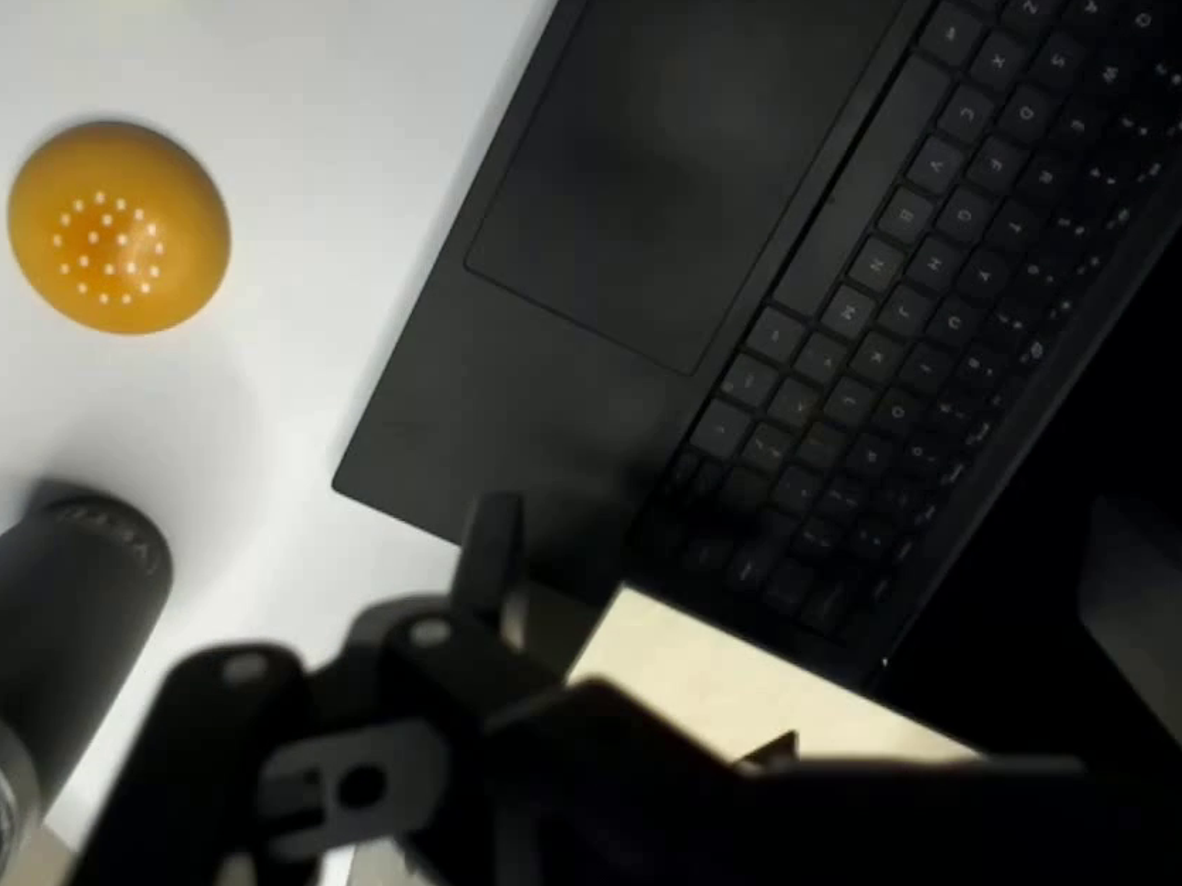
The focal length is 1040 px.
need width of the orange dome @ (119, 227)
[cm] 6.9 centimetres
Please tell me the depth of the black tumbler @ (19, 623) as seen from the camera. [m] 0.298 metres
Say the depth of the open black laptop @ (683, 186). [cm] 34.8 centimetres
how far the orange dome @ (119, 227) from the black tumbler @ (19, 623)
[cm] 12.7 centimetres
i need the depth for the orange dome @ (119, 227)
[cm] 33.5 centimetres
